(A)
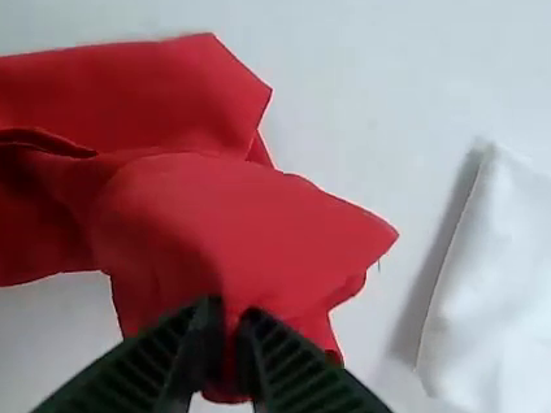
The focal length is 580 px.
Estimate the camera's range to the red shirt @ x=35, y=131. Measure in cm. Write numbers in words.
twenty-seven centimetres
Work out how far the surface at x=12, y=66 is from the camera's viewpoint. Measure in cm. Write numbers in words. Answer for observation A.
twenty-eight centimetres
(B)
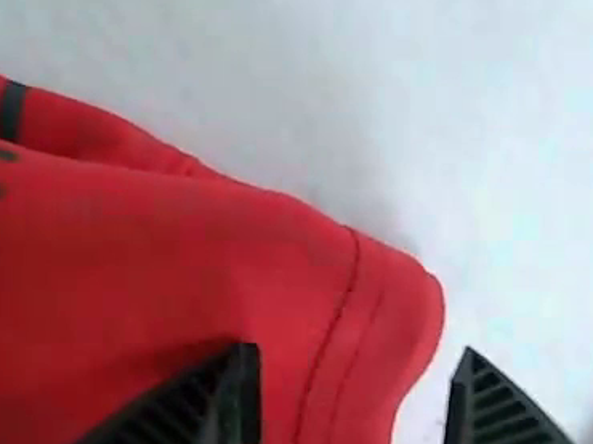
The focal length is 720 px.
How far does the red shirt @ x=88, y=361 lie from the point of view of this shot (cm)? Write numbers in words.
twelve centimetres
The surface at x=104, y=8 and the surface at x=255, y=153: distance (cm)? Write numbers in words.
four centimetres
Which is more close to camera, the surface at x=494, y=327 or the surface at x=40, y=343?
the surface at x=40, y=343
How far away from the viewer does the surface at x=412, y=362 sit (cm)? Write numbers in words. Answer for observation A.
thirty-one centimetres
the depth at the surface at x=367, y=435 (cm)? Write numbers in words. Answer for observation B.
thirteen centimetres
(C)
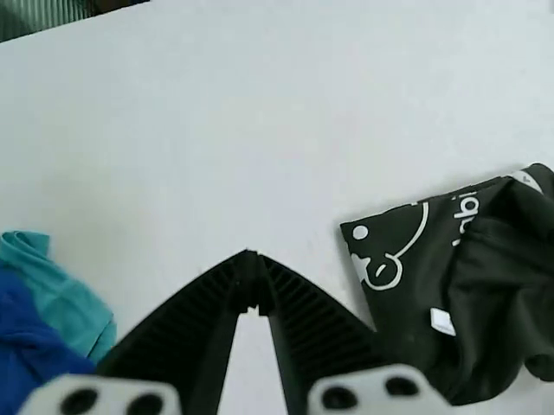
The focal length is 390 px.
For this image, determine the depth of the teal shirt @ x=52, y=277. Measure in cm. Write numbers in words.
thirty-two centimetres
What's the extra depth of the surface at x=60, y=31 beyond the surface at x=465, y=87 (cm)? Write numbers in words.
six centimetres
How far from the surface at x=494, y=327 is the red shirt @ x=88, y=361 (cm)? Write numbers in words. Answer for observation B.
eight centimetres
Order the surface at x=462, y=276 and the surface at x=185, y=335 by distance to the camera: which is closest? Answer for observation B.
the surface at x=185, y=335
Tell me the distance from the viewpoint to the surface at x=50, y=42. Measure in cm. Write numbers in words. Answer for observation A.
thirty-one centimetres
